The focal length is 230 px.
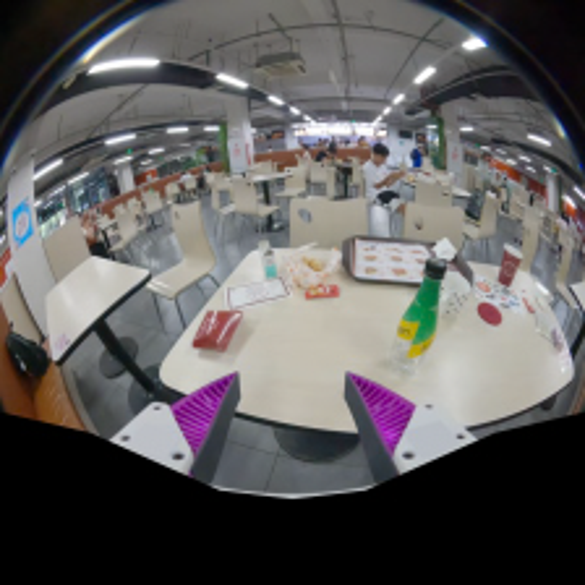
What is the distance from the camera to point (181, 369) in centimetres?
41.3

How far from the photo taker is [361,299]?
549 millimetres

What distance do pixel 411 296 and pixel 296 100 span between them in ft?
25.931

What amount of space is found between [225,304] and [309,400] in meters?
0.345

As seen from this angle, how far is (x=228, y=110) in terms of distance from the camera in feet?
16.889

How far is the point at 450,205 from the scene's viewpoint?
150.8 centimetres

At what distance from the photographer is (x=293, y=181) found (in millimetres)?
3166

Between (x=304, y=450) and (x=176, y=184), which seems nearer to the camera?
(x=304, y=450)

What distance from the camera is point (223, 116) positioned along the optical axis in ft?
18.155

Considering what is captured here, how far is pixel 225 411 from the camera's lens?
0.105 m

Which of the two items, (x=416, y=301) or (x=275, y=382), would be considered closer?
(x=416, y=301)

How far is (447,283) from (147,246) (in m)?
4.226

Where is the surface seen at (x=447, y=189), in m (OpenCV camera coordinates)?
(1.323, -0.876, 1.472)

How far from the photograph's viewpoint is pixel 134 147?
5.045m

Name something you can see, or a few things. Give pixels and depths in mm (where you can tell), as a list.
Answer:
- food dish (314, 267): 611 mm
- tray (385, 259): 687 mm
- white side table (79, 288)
- clear bottle (270, 265)
- cream round table (301, 361): 416 mm
- small red cup (510, 265)

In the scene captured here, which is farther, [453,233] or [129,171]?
[129,171]

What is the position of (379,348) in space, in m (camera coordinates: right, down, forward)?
(0.169, 0.113, 0.418)

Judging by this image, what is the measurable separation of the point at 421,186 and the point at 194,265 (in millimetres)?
1878
